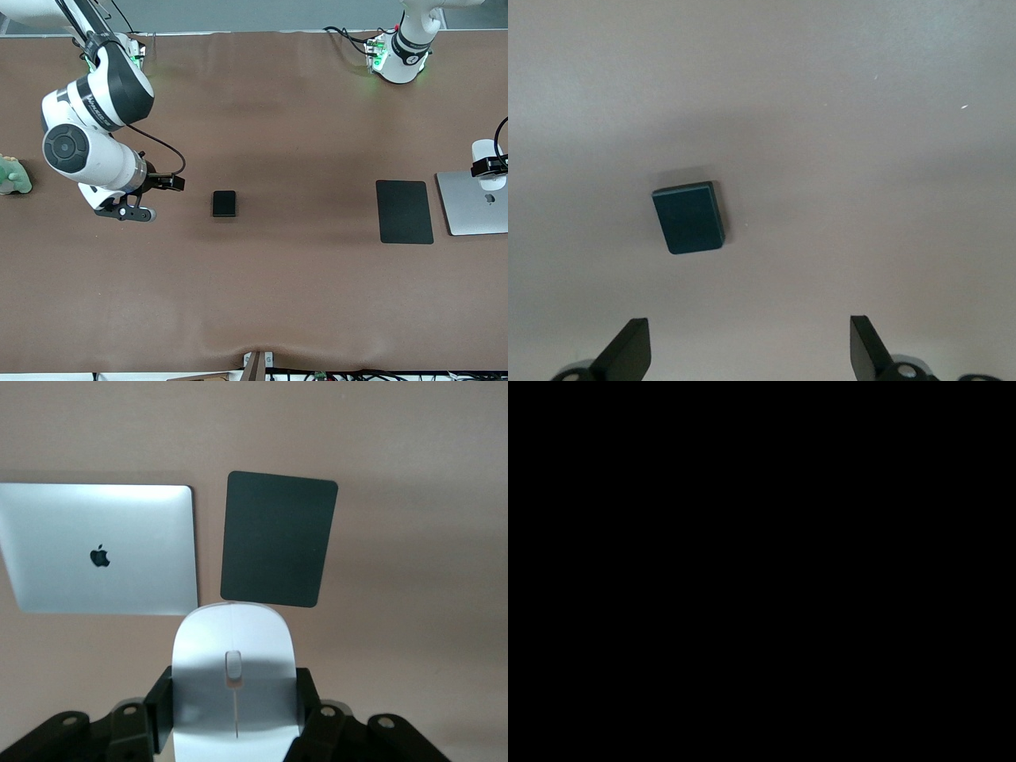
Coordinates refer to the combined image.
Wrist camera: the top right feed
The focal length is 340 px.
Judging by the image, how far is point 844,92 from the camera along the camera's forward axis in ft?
1.18

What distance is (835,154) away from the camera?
0.38 m

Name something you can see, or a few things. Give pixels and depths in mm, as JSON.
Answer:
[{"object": "phone", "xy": [688, 217], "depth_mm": 407}]

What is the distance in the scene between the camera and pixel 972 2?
0.32 metres

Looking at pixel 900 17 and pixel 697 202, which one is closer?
pixel 900 17

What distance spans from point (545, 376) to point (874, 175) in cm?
58.4

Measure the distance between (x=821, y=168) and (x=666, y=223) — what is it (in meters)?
0.20

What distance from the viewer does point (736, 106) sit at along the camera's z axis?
0.38m

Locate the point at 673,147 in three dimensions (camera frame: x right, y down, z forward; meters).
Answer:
(-0.102, -0.050, 0.399)

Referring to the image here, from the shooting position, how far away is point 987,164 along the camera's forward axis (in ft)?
1.21

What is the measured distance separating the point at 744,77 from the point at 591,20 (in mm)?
170

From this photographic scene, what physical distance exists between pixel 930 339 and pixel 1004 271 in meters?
0.13

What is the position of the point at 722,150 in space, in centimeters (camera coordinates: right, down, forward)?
(-4.5, -4.6, 39.4)

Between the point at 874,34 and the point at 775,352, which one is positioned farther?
the point at 775,352

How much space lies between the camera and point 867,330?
5.07 inches

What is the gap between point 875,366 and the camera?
0.11m

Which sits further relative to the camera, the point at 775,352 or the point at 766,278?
the point at 775,352

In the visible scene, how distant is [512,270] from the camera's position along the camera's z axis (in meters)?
0.48
